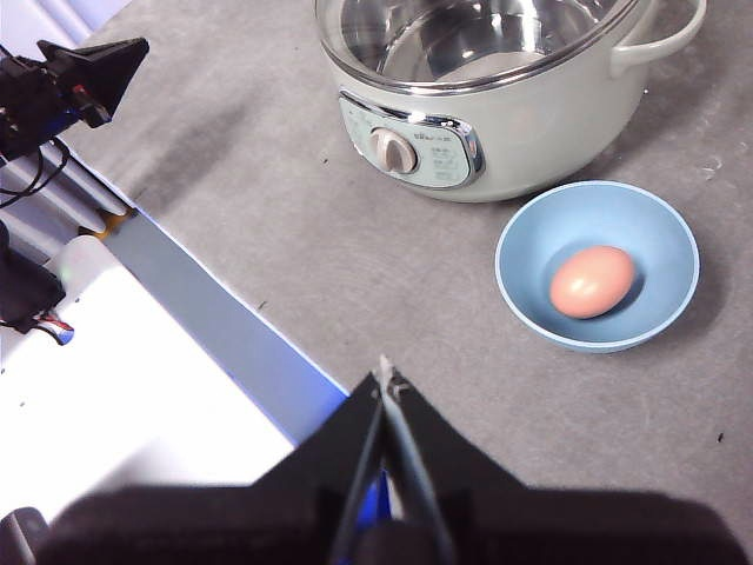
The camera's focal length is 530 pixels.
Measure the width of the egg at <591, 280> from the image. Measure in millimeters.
~57 mm.
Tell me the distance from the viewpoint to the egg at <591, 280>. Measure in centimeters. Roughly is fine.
~35 cm.
